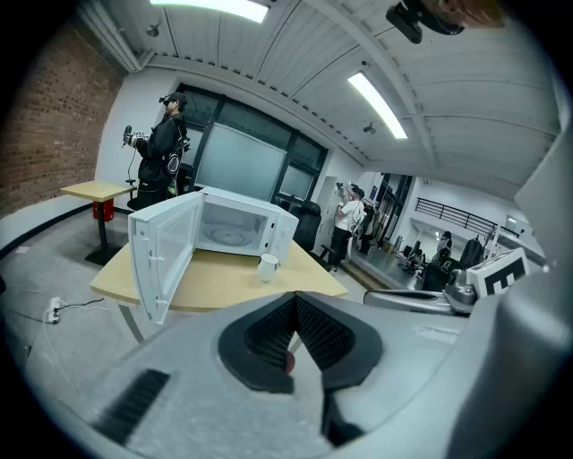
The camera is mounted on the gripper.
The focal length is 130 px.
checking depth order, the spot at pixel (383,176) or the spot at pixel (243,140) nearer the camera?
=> The spot at pixel (243,140)
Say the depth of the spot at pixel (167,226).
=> 0.22 metres
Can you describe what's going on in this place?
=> This is a wide-angle view of a bright indoor workspace with a brick wall on the left, a white ceiling with strip lights, and large dark-framed windows. A table in the middle holds a kitchen appliance and a small white item, with dark gripper jaws in the foreground. A person in dark clothes wearing gear on their head and hands stands at the left, and more people and equipment are visible at the right.
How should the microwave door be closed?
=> Push it gently by its outer edge.
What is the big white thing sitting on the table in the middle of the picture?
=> A microwave oven
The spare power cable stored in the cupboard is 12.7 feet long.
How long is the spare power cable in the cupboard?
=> 12.7 feet
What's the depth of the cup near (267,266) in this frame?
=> 0.50 metres
